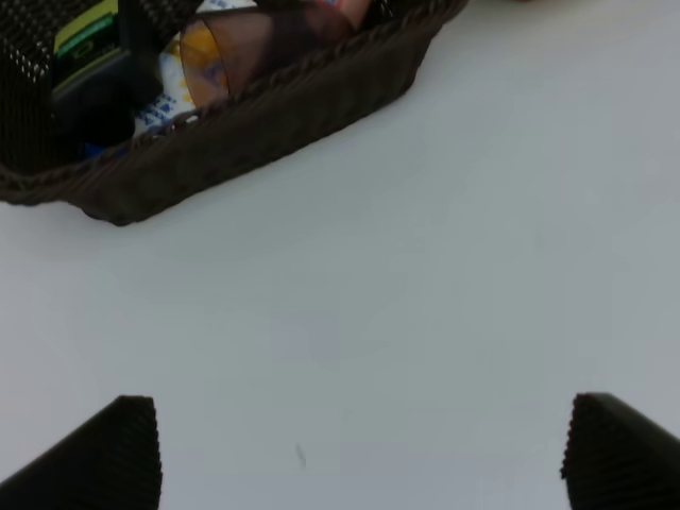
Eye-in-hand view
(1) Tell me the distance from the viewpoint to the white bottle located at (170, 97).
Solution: Approx. 16.3in.
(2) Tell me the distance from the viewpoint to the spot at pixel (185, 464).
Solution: Approx. 15.2in.
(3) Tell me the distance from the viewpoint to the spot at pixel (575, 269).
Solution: Approx. 16.3in.
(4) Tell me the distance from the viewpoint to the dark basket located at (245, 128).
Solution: Approx. 14.6in.
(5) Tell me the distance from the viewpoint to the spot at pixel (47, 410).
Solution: Approx. 15.8in.
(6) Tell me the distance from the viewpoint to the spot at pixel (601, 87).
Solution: Approx. 18.2in.
